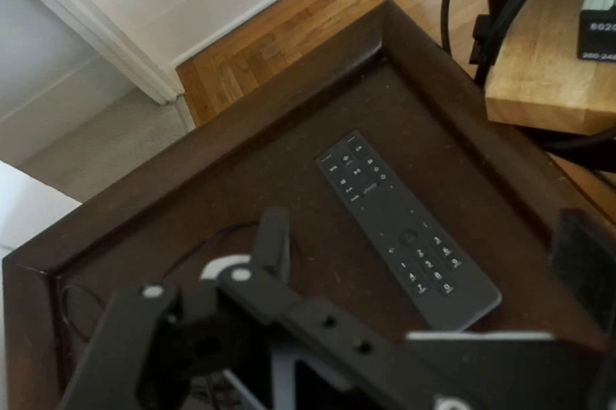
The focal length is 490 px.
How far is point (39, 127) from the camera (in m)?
1.625
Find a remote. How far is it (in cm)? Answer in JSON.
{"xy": [453, 294], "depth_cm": 30.0}
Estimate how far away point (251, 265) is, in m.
0.119
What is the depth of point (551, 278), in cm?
30.1
